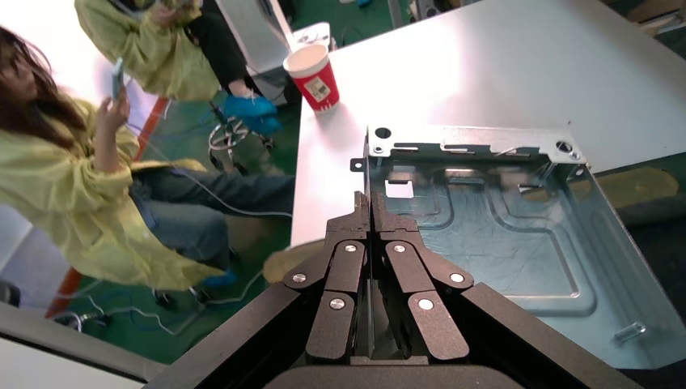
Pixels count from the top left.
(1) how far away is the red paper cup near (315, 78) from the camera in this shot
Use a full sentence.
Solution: In camera coordinates, the red paper cup near (315, 78) has a depth of 61.7 cm.
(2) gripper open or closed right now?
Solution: Closed, or very nearly
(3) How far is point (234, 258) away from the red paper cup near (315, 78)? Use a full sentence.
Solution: The red paper cup near (315, 78) lies at a distance from point (234, 258) of about 119.8 cm.
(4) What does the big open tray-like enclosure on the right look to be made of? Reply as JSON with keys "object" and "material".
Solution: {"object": "open tray-like enclosure", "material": "metal"}
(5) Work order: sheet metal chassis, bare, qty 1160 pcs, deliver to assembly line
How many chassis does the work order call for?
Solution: 1160 pcs
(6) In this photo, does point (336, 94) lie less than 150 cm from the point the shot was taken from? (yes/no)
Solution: Yes
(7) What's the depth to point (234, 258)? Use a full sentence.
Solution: The distance between the lens and point (234, 258) is 161.2 cm.
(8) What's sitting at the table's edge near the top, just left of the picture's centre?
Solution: It's a red and white disposable cup with something sticking out of it.
